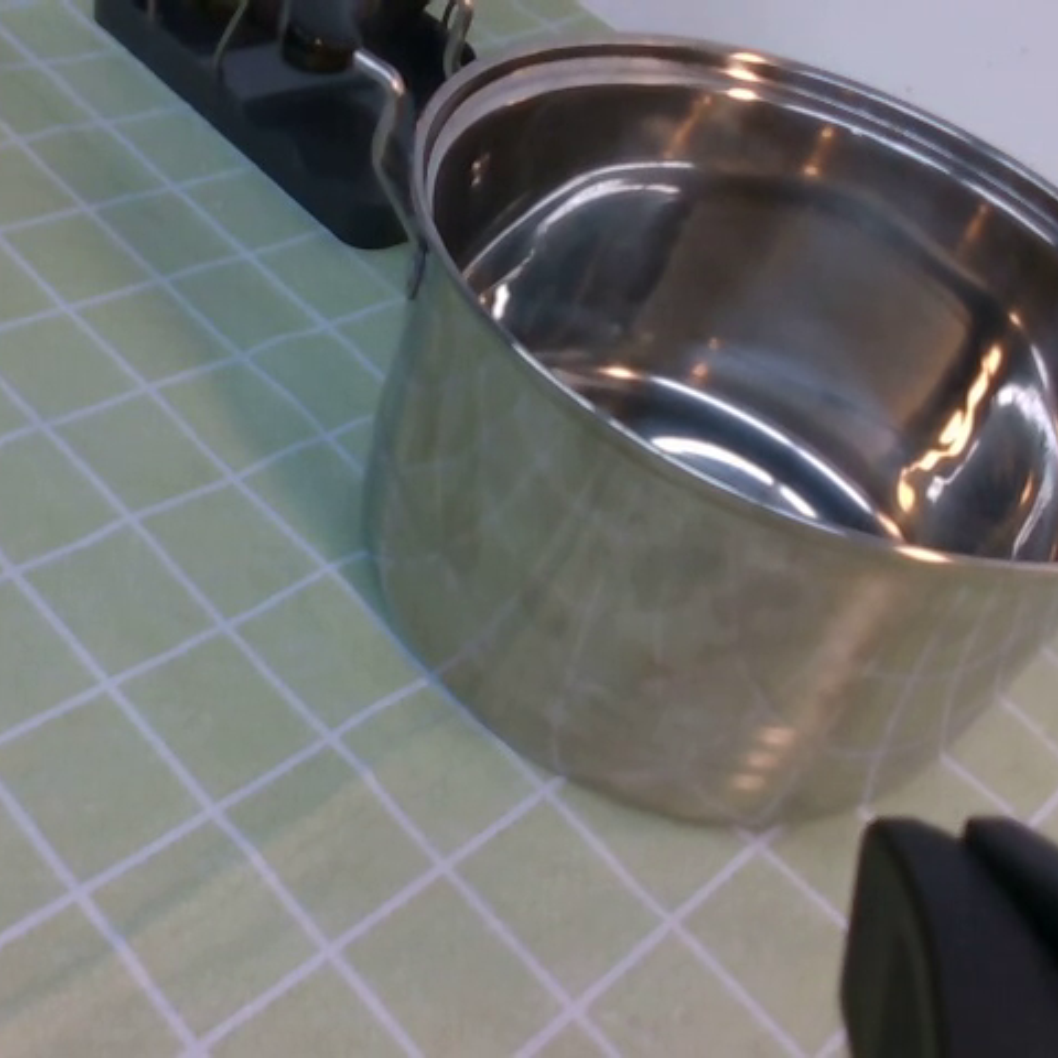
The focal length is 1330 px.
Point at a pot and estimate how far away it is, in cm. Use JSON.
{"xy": [750, 472], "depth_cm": 49.6}
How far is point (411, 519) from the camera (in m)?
0.379
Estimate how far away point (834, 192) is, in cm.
45.1
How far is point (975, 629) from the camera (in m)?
0.313
